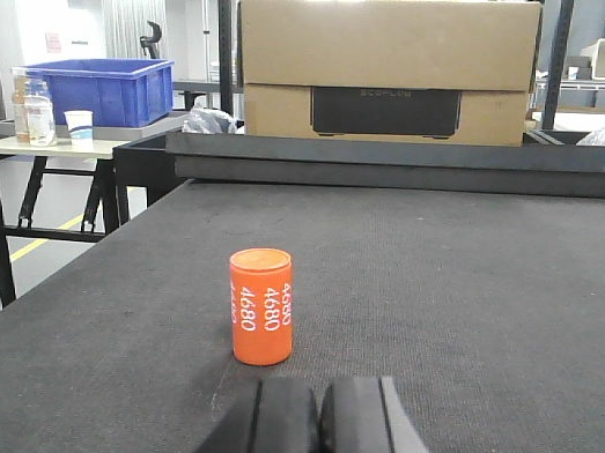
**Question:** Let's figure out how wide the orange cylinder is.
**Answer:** Best guess: 0.045 m.

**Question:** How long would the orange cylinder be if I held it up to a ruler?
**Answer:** 0.089 m or so.

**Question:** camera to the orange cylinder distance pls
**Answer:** I'd estimate 0.416 m.

